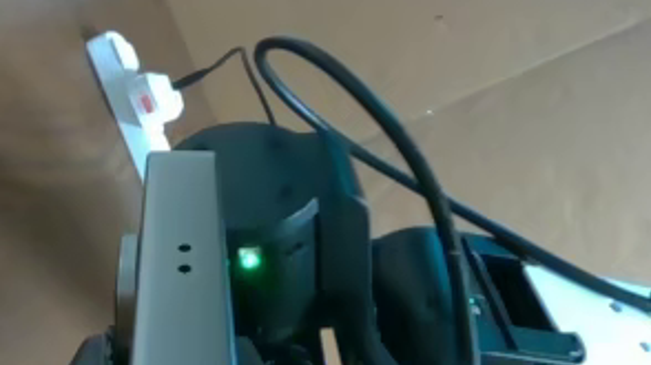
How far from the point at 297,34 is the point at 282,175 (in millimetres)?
833

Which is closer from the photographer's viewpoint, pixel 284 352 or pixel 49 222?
pixel 284 352

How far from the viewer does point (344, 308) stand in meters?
0.264

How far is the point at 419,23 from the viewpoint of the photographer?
3.397 feet

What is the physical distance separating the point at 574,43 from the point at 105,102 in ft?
2.130

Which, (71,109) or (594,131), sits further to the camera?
(594,131)

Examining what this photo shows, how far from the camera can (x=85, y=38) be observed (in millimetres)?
691

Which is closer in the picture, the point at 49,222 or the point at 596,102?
the point at 49,222

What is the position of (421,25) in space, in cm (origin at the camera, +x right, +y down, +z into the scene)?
(13.1, -22.2, 103.5)

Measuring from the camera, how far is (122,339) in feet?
0.292

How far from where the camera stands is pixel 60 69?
0.598 metres

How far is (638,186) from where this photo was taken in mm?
1025

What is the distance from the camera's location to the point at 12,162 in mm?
458

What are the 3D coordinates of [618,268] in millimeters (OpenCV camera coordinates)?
(373, 109, 1031)

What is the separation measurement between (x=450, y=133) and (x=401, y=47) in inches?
5.43

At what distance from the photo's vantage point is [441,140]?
3.433 feet

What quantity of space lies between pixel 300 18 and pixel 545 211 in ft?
1.402

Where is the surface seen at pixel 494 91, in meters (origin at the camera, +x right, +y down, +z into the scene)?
(0.225, -0.126, 1.034)

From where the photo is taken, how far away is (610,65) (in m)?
1.019

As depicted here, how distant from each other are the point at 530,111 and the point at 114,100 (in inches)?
23.45

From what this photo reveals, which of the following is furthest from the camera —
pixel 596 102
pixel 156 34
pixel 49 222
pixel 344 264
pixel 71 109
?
pixel 596 102

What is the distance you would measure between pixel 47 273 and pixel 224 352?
1.351 ft

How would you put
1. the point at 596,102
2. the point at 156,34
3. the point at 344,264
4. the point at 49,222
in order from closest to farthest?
1. the point at 344,264
2. the point at 49,222
3. the point at 156,34
4. the point at 596,102
